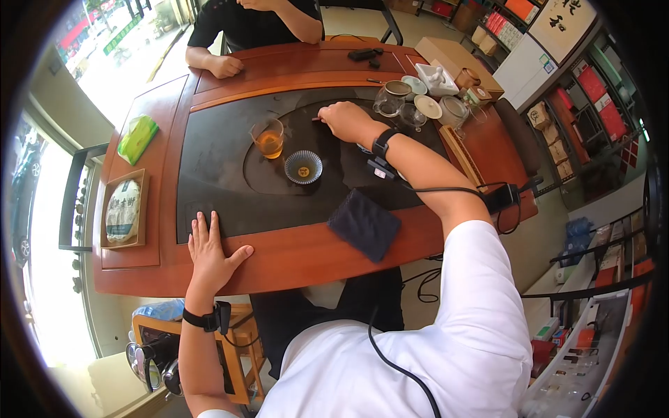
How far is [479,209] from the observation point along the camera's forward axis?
27.4 centimetres

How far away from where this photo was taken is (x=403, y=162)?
14.24 inches

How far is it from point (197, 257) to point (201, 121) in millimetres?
399

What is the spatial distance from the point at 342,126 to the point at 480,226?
1.048 ft

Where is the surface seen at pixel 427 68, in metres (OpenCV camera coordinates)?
(0.309, -0.467, 0.555)

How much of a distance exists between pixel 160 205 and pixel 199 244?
18.3 centimetres

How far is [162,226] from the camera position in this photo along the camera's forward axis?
39.7 cm

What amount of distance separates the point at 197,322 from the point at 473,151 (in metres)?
0.882

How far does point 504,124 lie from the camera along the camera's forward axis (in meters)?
0.691

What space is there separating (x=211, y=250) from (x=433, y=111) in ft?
2.166

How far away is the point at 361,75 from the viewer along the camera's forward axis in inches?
24.21

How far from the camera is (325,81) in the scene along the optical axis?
23.04 inches

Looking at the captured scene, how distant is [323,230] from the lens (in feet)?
1.478

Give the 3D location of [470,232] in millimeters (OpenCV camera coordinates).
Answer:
(185, 34, 250)

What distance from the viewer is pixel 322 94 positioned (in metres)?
0.562

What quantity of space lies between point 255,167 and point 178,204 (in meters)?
0.226

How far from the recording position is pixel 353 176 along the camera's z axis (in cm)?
51.3

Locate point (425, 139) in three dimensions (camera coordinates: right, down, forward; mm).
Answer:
(271, -205, 576)
